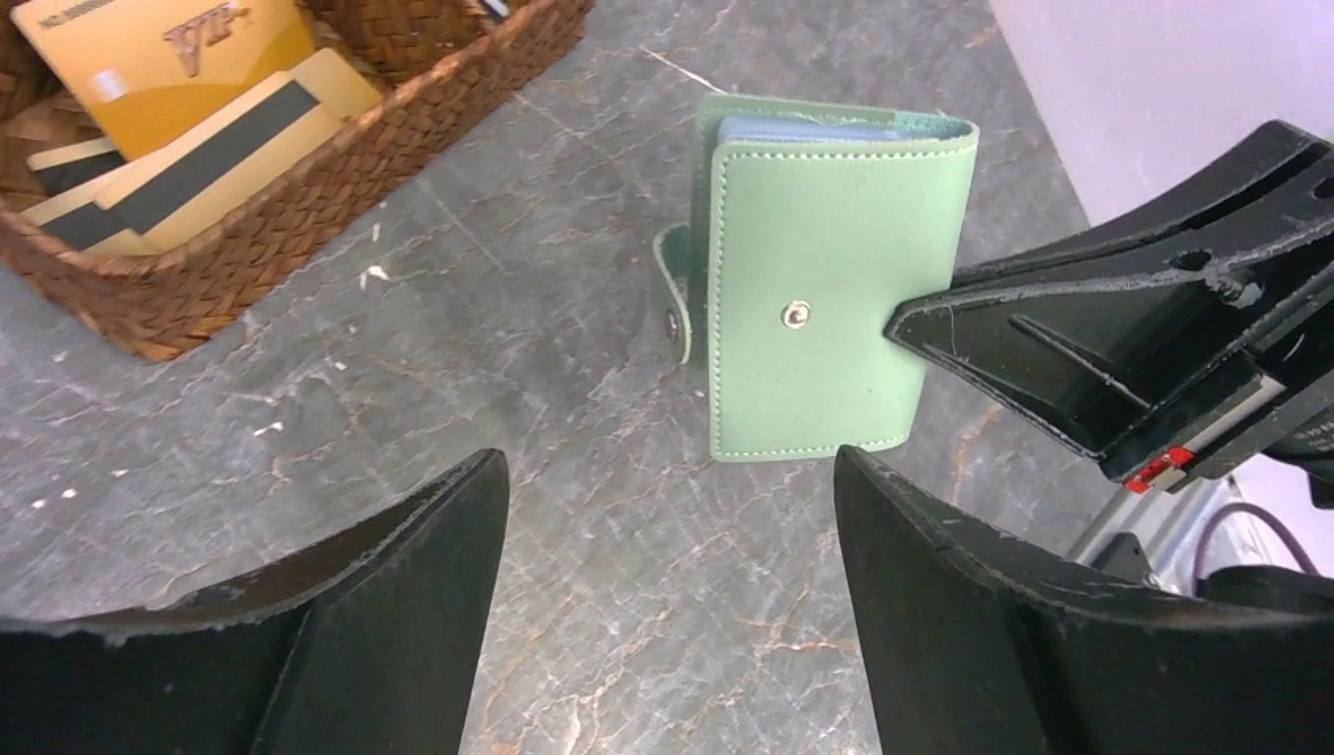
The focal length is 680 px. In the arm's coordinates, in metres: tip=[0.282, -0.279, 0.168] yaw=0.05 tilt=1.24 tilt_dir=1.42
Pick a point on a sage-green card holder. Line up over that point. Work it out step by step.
Sage-green card holder: at (817, 243)
Where the gripper would land: (485, 524)
Offset right in the picture ~ 0.045 m
Offset up in the picture ~ 0.064 m
Picture right, in the arm's axes = (cos(yaw), sin(yaw)) = (cos(0.05), sin(0.05)) = (0.999, 0.050)
Picture up, in the arm's axes = (-sin(yaw), cos(yaw)) = (-0.050, 0.999)
Move = offset right * picture right + offset up * picture up = 0.045 * (0.999, 0.050) + 0.064 * (-0.050, 0.999) = (0.042, 0.066) m
New position = tip + move = (0.282, -0.279) + (0.042, 0.066) = (0.324, -0.213) m
Length of the move = sqrt(0.042**2 + 0.066**2) = 0.078 m
Lined up to begin with (within 0.02 m)? 0.078 >= 0.02, so no
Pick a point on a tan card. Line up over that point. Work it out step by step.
Tan card: at (154, 58)
Where the gripper would land: (485, 524)
Offset right in the picture ~ -0.133 m
Offset up in the picture ~ 0.148 m
Picture right, in the arm's axes = (cos(yaw), sin(yaw)) = (cos(0.05), sin(0.05)) = (0.999, 0.050)
Picture up, in the arm's axes = (-sin(yaw), cos(yaw)) = (-0.050, 0.999)
Move = offset right * picture right + offset up * picture up = -0.133 * (0.999, 0.050) + 0.148 * (-0.050, 0.999) = (-0.140, 0.141) m
New position = tip + move = (0.282, -0.279) + (-0.140, 0.141) = (0.142, -0.138) m
Length of the move = sqrt((-0.140)**2 + 0.141**2) = 0.199 m
Lined up to begin with (within 0.02 m)? 0.199 >= 0.02, so no
